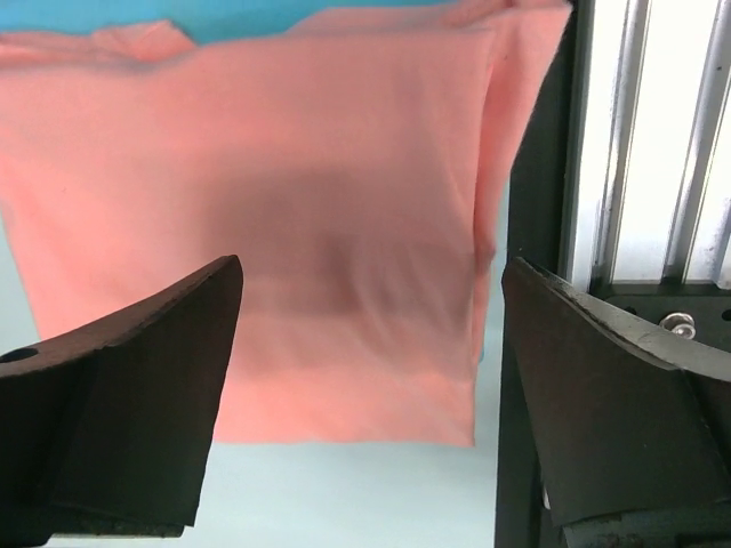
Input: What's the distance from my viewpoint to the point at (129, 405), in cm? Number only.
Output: 8.6
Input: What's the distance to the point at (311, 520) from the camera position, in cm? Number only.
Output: 29.5
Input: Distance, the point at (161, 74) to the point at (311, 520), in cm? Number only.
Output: 27.5
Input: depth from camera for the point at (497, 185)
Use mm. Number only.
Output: 189
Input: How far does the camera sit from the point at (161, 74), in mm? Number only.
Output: 192
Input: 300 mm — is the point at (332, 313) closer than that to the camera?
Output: yes
